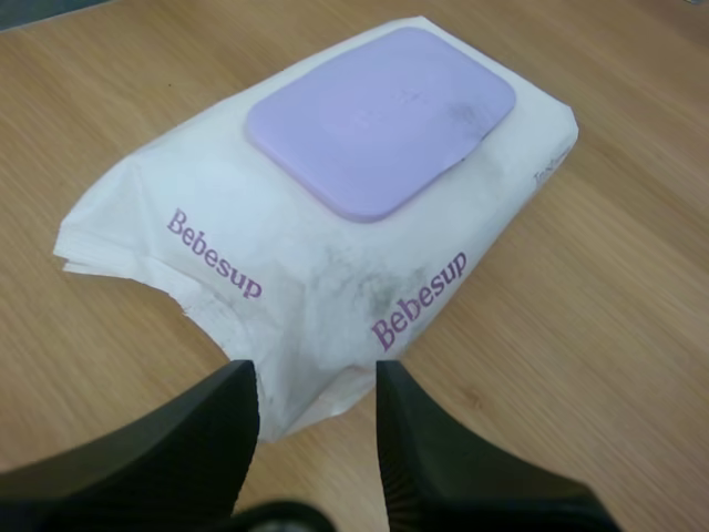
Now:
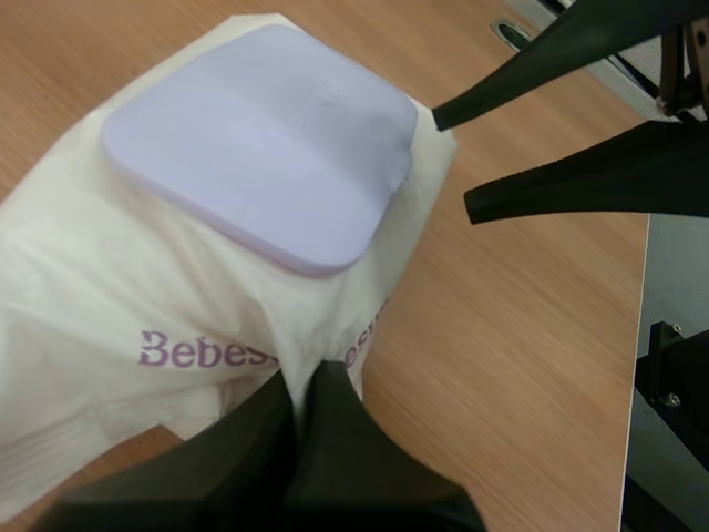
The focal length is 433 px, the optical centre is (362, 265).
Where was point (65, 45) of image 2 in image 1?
[251, 55]
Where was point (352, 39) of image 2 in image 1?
[484, 14]
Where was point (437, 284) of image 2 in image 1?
[555, 246]
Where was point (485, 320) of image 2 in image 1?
[604, 283]
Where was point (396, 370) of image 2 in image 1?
[509, 318]
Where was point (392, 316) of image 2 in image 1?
[509, 272]
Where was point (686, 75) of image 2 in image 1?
out of view
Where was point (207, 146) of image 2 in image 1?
[359, 127]
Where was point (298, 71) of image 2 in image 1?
[428, 61]
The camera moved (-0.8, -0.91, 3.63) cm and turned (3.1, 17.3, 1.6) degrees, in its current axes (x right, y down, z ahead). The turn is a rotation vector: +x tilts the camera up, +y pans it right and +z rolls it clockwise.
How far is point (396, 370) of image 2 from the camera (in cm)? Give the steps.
Same point in image 1: (509, 318)
Lens distortion: small
With the camera's turn undone = (509, 318) rotated by (-3.1, -17.3, -1.6) degrees = (375, 336)
Parallax in y = 336 - 370 = -34 px
Pixels from centre = 336 - 265 = 71 px
Depth = (focal length * move down - pixels from centre * move ahead) / parallax = (433 * (-0.91) - 71 * 3.63) / (-34) = (-394.03 - 257.73) / (-34) = -651.76 / (-34) = 19.2 cm
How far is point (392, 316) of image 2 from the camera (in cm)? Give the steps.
Same point in image 1: (509, 272)
Lens distortion: small
With the camera's turn undone = (509, 272) rotated by (-3.1, -17.3, -1.6) degrees = (374, 293)
Parallax in y = 293 - 316 = -23 px
Pixels from centre = 293 - 265 = 28 px
Depth = (focal length * move down - pixels from centre * move ahead) / parallax = (433 * (-0.91) - 28 * 3.63) / (-23) = (-394.03 - 101.64) / (-23) = -495.67 / (-23) = 21.6 cm
